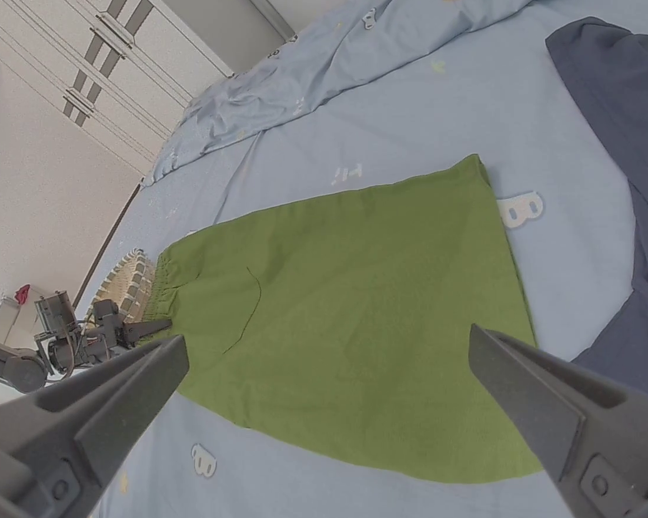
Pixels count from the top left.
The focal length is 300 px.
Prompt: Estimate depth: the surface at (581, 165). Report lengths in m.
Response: Around 0.215 m.

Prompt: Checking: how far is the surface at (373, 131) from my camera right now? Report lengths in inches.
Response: That's 16.4 in.

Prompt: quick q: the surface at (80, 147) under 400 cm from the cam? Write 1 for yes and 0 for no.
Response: 1

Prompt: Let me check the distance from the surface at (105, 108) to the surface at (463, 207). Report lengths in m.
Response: 2.183 m

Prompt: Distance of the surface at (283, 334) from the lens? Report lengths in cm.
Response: Its depth is about 31.3 cm.

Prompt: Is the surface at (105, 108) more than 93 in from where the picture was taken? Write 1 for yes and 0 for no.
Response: 0

